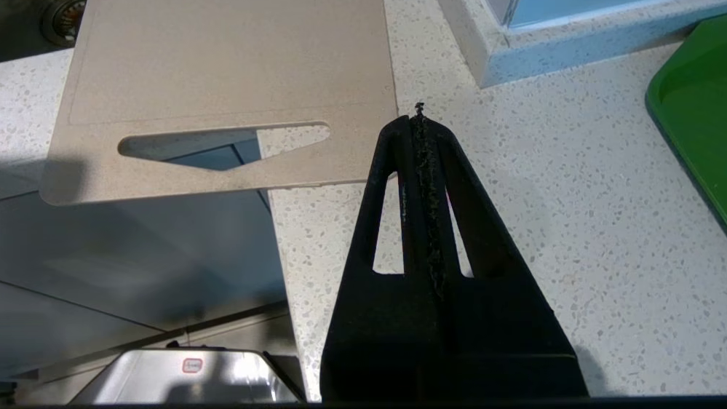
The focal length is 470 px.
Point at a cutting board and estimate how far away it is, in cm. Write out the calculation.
Position in the image: (231, 22)
Opposite edges: (76, 46), (386, 23)
Span in pixels = sqrt((386 - 76)^2 + (46 - 23)^2) = 311 px
Physical span ≈ 24.5 cm
Distance from the camera = focal length * physical span / span in pixels = 470 * 24.5 / 311 = 37.0 cm
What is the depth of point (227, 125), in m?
0.337
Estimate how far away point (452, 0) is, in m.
0.343
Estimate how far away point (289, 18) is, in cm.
37.7
